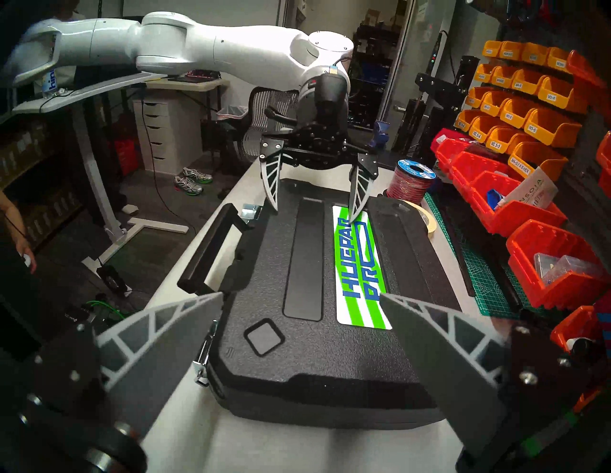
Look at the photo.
* **viewer distance to the spot at pixel (x=511, y=326):** 31 cm.
* **farther from viewpoint the spot at pixel (x=204, y=156) vs the spot at pixel (x=122, y=263):** The spot at pixel (x=204, y=156).
* **the spot at pixel (x=355, y=10) distance from lens:** 352 cm.
* **depth of the spot at pixel (x=425, y=112):** 74 cm.
* **depth to the spot at pixel (x=303, y=51):** 34 cm.
* **estimated depth of the spot at pixel (x=225, y=58):** 35 cm.
* **straight-line distance the spot at pixel (x=122, y=263) to the spot at pixel (x=355, y=10):** 524 cm.
